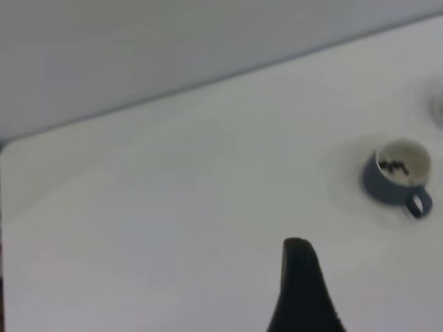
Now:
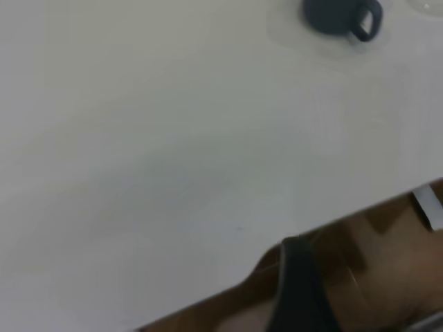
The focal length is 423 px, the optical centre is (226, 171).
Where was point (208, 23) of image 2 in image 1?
[282, 187]
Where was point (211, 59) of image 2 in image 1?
[283, 221]
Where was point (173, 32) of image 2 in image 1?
[253, 193]
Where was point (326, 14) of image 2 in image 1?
[384, 190]
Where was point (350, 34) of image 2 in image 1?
[405, 207]
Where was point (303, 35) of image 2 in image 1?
[363, 203]
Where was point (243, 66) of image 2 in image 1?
[310, 229]
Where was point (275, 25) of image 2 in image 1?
[339, 192]
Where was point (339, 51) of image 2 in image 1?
[394, 221]
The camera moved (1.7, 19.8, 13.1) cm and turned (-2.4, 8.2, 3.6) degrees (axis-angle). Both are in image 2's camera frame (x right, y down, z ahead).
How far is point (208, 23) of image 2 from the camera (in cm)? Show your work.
In image 1: (282, 187)
Lens distortion: small
Corrected for the turn = (282, 187) rotated by (2.4, -8.2, -3.6) degrees = (221, 168)
Parallax in y = 168 - 23 = 145 px
Pixels from centre = 168 - 171 = -3 px
Depth = (focal length * move down - pixels from centre * move ahead) / parallax = (423 * 19.8 - (-3) * 13.1) / 145 = (8375.4 - (-39.3)) / 145 = 8414.7 / 145 = 58.0 cm
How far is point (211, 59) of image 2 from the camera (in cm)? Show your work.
In image 1: (283, 221)
Lens distortion: small
Corrected for the turn = (283, 221) rotated by (2.4, -8.2, -3.6) degrees = (224, 201)
Parallax in y = 201 - 59 = 142 px
Pixels from centre = 201 - 171 = 30 px
Depth = (focal length * move down - pixels from centre * move ahead) / parallax = (423 * 19.8 - 30 * 13.1) / 142 = (8375.4 - 393) / 142 = 7982.4 / 142 = 56.2 cm
